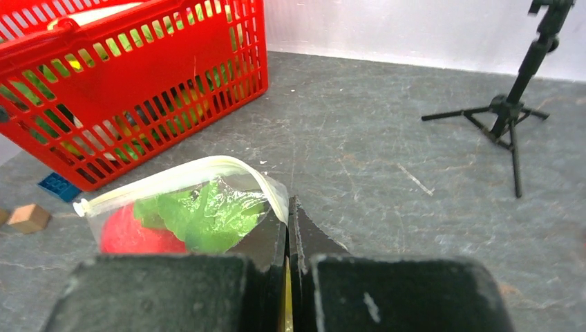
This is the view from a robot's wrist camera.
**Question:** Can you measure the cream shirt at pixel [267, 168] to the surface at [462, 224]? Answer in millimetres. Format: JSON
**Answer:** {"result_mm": null}

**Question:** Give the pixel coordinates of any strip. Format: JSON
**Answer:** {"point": [186, 173]}

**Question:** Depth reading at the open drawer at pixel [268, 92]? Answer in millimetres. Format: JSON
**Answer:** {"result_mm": null}

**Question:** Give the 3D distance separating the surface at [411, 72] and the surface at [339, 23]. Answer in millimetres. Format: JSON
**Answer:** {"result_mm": 193}

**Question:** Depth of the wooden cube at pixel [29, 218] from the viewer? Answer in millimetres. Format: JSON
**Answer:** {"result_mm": 429}

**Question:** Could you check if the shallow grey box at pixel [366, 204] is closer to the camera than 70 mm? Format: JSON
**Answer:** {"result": null}

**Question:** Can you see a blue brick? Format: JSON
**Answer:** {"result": true}

